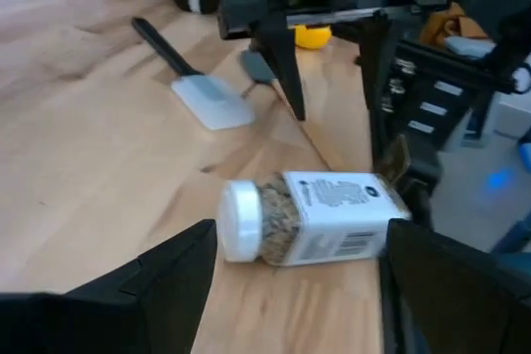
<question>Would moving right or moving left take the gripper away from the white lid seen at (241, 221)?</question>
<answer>right</answer>
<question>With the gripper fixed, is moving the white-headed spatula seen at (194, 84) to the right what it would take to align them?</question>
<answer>yes</answer>
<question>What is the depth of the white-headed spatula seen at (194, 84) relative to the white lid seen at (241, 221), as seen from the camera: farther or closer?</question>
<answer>farther</answer>
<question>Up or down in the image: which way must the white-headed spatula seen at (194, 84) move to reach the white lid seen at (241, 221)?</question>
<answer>down</answer>
